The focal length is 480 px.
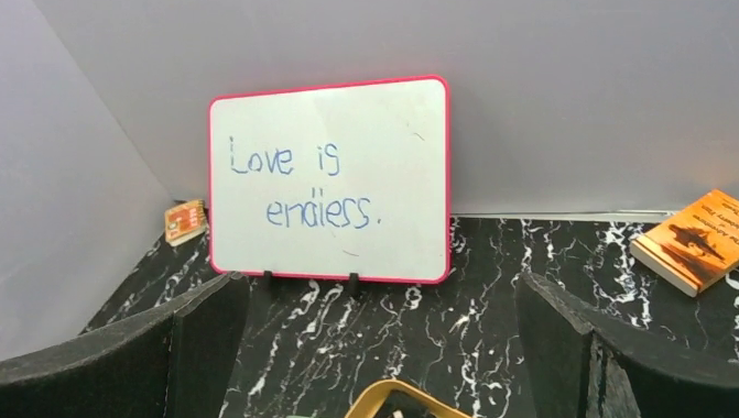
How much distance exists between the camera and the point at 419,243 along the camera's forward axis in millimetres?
692

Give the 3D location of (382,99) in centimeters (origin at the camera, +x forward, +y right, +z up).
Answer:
(70.9, 2.1, 16.1)

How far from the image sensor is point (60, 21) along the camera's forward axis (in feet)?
2.771

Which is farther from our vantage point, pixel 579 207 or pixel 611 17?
pixel 579 207

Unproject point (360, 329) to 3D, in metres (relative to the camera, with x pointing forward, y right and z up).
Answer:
(0.693, -0.012, -0.176)

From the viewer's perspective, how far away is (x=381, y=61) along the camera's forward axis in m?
0.713

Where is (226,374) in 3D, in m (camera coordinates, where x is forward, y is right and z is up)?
(0.133, -0.039, -0.046)

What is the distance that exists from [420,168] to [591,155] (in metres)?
0.268

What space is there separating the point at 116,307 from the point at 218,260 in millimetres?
212

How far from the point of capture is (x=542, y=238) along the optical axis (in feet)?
2.408

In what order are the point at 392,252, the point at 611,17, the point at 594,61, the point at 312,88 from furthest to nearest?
the point at 312,88 > the point at 392,252 > the point at 594,61 > the point at 611,17

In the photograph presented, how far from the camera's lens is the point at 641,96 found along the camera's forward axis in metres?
0.625

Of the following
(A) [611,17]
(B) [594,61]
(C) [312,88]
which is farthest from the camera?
(C) [312,88]

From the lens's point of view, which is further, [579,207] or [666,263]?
[579,207]

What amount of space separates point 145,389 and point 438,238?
0.606m

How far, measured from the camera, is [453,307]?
679 millimetres

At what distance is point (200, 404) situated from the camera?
0.115 metres

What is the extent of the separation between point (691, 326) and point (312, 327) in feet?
1.687

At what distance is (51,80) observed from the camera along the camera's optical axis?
0.850m

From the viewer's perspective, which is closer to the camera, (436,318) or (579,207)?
(436,318)

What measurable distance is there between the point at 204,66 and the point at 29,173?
13.14 inches

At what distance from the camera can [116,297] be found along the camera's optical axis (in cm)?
88.7

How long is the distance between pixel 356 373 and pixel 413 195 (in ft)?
0.857
